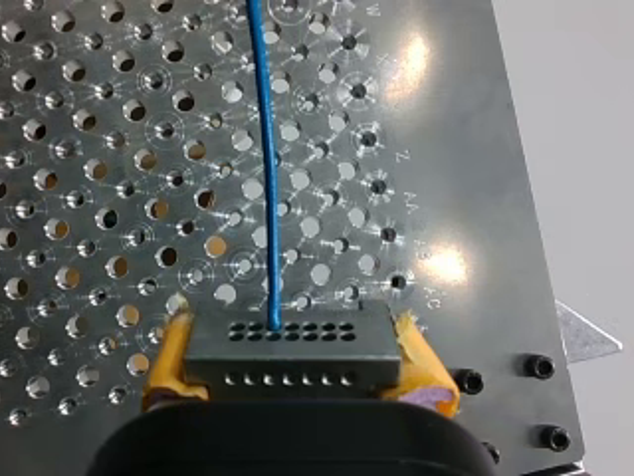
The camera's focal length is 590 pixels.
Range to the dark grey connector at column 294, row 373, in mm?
Around 101 millimetres.

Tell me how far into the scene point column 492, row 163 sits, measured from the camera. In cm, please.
Around 25.2 centimetres.

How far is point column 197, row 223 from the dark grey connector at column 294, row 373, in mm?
Around 147 millimetres.

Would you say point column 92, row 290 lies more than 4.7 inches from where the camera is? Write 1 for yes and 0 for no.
1

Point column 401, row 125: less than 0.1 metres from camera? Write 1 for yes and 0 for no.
0

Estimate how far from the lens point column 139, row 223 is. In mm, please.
Around 236 millimetres.

